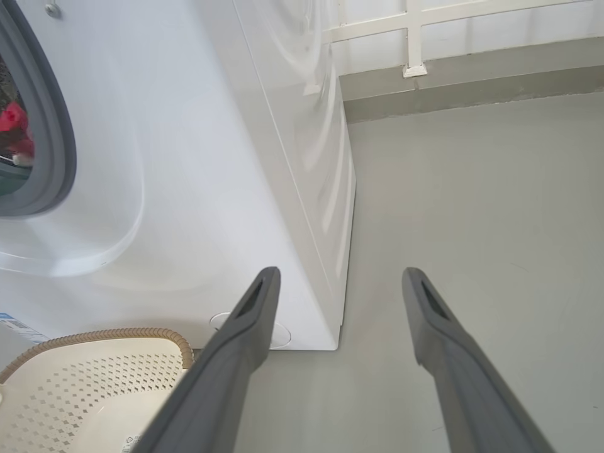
The camera sees the washing machine at (199, 189) at a depth of 243mm.
How much farther pixel (430, 110) is than pixel (595, 331) from the camera: 513mm.
The z-distance from the camera to pixel (460, 219) is 543mm.
The range from the camera to pixel (252, 327) is 78mm.
Of pixel (334, 194) and pixel (352, 253), the camera is farther from pixel (352, 253).
